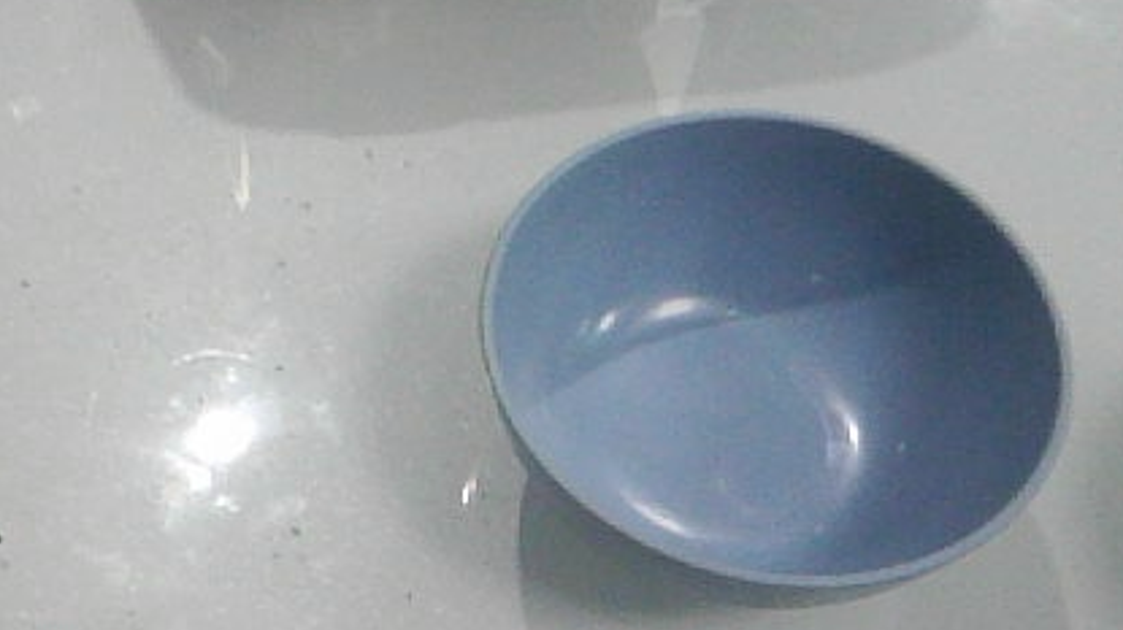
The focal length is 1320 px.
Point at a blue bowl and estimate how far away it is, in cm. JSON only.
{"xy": [780, 350], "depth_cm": 36.6}
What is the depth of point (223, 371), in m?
0.372
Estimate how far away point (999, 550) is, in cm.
34.3
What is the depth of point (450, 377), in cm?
37.1
